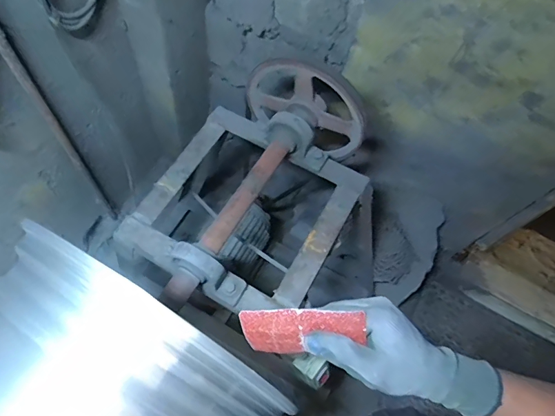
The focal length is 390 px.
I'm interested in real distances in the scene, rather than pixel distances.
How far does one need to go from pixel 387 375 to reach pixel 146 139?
3.433 ft

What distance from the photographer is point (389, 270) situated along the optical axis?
1.112 metres

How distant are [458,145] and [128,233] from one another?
0.750m

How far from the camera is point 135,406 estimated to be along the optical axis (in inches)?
14.82

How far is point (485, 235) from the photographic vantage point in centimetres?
110.6

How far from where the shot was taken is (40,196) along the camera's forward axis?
90.9 centimetres

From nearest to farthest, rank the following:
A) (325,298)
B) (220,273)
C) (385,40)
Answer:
(220,273), (385,40), (325,298)

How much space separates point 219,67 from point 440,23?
57.8 cm

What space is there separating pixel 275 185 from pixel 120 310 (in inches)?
39.00

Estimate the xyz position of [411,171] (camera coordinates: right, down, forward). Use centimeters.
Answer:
(34.8, -9.5, 106.4)

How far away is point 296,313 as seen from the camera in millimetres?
360

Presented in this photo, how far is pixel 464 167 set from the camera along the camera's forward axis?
97.3 cm

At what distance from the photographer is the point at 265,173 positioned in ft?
2.331

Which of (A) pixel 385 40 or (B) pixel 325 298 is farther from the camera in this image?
(B) pixel 325 298

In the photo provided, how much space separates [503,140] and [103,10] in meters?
0.891

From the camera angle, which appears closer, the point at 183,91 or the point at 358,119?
the point at 358,119

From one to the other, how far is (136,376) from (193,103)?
0.913 m

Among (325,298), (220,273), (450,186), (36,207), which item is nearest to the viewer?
(220,273)

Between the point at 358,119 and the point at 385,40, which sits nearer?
the point at 358,119

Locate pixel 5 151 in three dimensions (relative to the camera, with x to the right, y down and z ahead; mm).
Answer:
(-570, -119, 766)

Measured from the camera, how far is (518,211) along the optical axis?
991 mm

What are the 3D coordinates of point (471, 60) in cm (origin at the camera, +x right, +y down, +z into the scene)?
(35.9, -27.6, 76.4)

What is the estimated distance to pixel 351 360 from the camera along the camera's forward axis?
1.109ft
